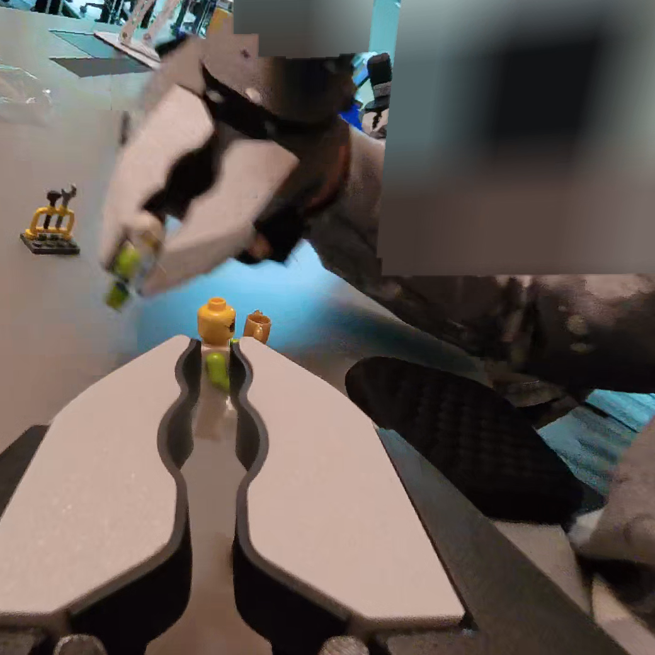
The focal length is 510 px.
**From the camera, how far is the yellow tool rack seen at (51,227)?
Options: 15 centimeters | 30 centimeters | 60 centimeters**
30 centimeters

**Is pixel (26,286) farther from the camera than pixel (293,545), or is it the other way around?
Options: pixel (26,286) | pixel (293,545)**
pixel (26,286)

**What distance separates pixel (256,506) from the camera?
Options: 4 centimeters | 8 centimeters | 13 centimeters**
8 centimeters

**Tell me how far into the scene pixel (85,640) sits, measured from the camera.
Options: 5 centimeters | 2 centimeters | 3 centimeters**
5 centimeters

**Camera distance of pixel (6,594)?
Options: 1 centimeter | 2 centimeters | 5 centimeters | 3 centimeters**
5 centimeters

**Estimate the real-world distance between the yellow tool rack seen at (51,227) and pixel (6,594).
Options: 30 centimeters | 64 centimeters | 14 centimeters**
30 centimeters

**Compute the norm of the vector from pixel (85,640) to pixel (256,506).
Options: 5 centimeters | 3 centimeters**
3 centimeters

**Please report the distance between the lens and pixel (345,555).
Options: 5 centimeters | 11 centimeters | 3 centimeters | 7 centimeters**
7 centimeters

